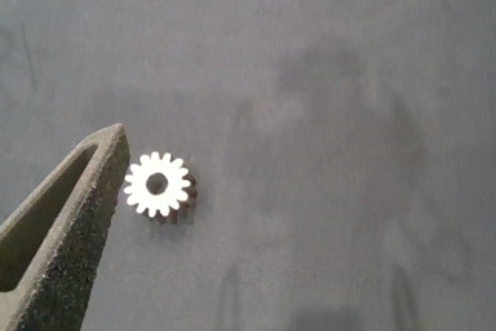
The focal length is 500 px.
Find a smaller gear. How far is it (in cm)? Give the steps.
Location: (160, 190)
Edges: (148, 217), (173, 159)
Size in pixels = sqrt((173 - 148)**2 + (217 - 159)**2) = 63 px
Physical size ~ 4.0 cm
Depth = focal length * physical size / size in pixels = 500 * 4.0 / 63 = 31.7 cm
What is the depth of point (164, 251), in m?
0.331
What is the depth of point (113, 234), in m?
0.335
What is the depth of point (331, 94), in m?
0.356
